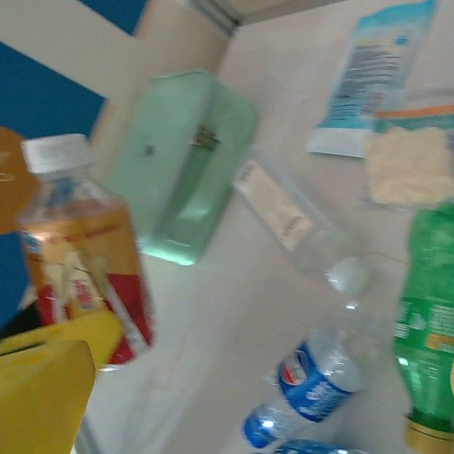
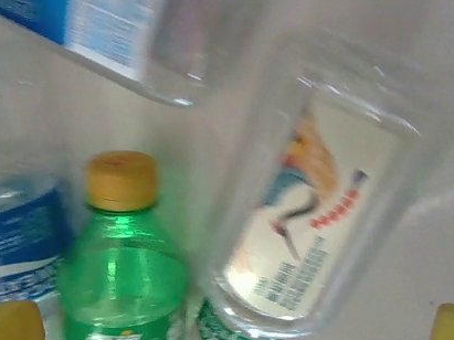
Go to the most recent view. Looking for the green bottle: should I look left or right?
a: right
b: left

b

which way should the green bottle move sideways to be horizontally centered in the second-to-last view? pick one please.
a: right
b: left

b

